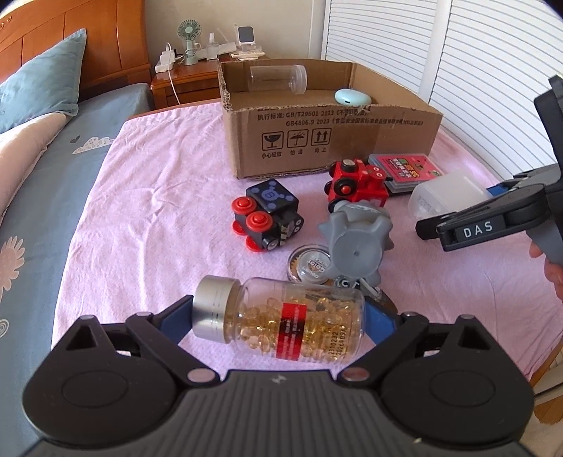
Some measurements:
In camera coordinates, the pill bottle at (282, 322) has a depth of 4.6 inches.
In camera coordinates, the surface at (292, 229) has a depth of 8.1 inches.
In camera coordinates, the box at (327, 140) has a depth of 9.6 inches.
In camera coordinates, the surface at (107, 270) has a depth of 7.4 inches.
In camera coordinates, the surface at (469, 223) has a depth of 5.2 inches.
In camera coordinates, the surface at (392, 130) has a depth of 9.8 inches.
